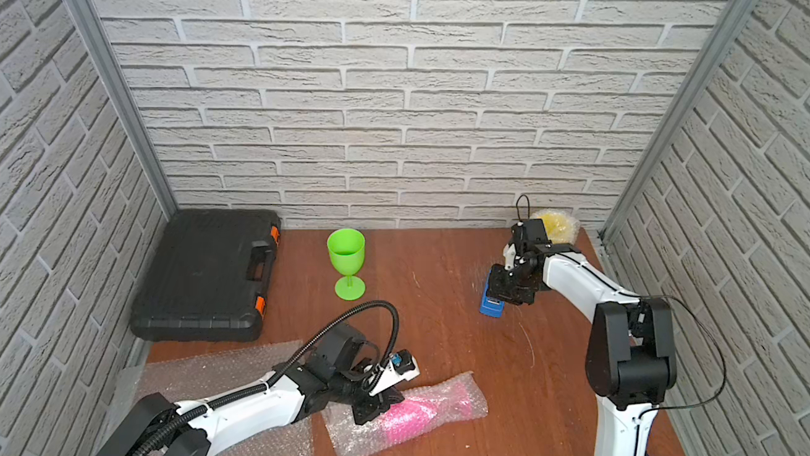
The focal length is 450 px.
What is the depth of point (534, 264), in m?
0.784
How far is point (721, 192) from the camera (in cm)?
86.7
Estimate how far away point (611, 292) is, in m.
0.626
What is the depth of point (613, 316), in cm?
57.4
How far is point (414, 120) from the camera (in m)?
1.015
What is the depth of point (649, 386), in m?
0.579
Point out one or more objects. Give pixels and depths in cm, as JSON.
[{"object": "black plastic tool case", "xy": [207, 275], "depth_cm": 103.3}, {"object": "green plastic wine glass", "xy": [346, 245], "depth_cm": 100.9}]
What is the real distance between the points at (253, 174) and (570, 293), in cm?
80.4
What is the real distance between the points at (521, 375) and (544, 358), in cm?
7.4
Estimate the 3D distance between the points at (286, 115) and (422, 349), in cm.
60.8
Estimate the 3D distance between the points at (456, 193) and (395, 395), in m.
0.606
